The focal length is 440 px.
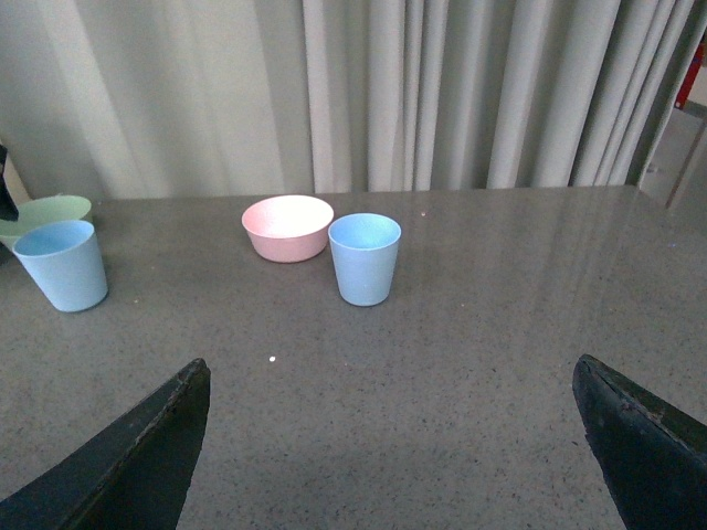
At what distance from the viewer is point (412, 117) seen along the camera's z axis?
0.674 m

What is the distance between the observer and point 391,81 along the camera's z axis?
0.634 meters

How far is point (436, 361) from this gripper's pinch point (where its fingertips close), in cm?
33.3

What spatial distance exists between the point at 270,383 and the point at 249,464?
79 millimetres

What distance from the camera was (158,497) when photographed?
3.06 inches

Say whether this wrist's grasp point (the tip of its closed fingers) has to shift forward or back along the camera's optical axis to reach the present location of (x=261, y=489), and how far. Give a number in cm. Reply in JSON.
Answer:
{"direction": "forward", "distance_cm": 21.3}

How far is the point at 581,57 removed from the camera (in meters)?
0.630

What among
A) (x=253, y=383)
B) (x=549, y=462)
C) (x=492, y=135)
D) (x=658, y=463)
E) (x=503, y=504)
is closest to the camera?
(x=658, y=463)

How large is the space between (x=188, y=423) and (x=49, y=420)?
0.369 metres

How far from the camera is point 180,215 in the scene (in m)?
0.680

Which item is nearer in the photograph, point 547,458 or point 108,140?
point 547,458

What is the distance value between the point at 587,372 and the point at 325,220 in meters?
0.517

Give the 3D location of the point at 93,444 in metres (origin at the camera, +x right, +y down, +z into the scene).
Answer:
(-0.042, 0.028, 0.070)

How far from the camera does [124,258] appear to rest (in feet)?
1.892

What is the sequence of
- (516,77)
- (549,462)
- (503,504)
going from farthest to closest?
(516,77), (549,462), (503,504)

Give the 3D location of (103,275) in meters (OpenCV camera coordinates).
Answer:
(-0.287, 0.006, 0.501)

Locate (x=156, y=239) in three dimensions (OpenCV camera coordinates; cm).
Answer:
(-28.0, -4.4, 62.1)

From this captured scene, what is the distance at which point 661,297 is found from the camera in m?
0.500

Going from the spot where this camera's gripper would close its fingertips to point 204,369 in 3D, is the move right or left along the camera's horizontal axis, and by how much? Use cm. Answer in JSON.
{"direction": "left", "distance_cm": 4.0}

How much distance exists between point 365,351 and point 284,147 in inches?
16.27

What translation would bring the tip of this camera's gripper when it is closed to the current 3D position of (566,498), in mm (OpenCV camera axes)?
(141, 138, 206)

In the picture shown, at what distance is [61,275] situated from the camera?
0.453m

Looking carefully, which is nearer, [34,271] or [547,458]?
[547,458]

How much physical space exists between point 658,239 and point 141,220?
0.755 meters

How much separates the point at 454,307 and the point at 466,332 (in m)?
0.042

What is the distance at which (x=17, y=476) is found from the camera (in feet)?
1.062

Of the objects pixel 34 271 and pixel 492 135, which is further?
pixel 492 135
